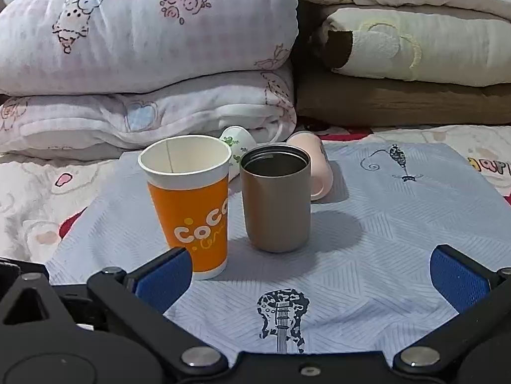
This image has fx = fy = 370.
(1) Starting at the taupe metal tumbler and applying the offset to the orange paper cup twice, on which side of the orange paper cup do you land, left or right?
Solution: left
(2) If the orange paper cup tows the taupe metal tumbler behind it, which way is the pair heading in the image, right or left?
Solution: left
(3) If this photo were rotated 180 degrees, which side would the blue-grey cloth located at (359, 289) be on, left or right?
Solution: left
